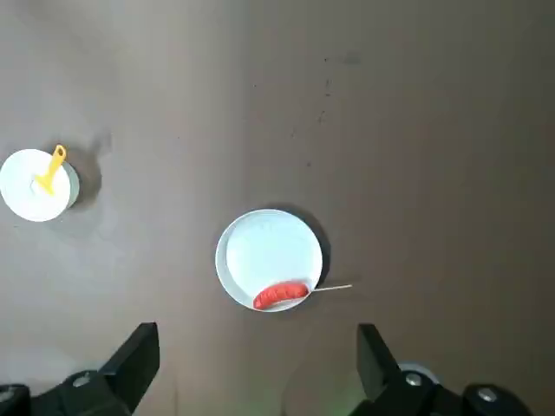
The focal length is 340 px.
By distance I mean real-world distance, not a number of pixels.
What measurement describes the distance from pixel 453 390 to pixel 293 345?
0.310 metres

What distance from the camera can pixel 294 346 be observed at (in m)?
0.618

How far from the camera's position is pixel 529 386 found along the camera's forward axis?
0.611 m

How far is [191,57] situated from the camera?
1.801 ft

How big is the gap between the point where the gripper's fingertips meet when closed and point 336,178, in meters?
0.440

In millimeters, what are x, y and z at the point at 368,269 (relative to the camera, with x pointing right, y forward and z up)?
(157, 591, -107)

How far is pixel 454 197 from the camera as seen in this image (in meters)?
0.566

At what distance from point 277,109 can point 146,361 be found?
1.600 ft

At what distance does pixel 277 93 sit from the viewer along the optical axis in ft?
1.811

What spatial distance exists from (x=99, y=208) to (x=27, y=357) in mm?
335

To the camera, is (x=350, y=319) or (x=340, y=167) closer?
(x=340, y=167)

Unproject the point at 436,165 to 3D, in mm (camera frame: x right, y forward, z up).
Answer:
(264, 559, 74)

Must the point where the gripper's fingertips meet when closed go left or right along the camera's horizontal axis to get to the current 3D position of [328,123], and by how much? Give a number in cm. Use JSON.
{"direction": "right", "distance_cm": 9.1}

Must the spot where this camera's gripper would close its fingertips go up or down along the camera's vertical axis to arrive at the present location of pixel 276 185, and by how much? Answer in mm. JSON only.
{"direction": "up", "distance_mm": 95}

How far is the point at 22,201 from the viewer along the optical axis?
1.857ft

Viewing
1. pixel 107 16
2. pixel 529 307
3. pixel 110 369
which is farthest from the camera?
pixel 529 307

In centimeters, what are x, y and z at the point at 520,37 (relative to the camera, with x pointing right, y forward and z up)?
(38.1, 52.5, 27.1)

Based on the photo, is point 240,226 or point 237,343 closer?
point 240,226

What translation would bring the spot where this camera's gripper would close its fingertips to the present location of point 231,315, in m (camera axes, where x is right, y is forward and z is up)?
(-0.077, 0.458, -0.139)

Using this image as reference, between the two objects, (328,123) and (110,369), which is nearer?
(110,369)

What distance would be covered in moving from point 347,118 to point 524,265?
401 millimetres

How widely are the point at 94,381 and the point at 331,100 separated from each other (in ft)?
1.733

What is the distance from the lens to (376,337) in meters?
0.125

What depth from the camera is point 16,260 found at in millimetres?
614

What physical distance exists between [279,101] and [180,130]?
17.3 cm

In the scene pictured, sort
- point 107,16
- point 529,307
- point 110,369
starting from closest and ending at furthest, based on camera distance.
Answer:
point 110,369 < point 107,16 < point 529,307

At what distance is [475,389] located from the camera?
0.092 meters
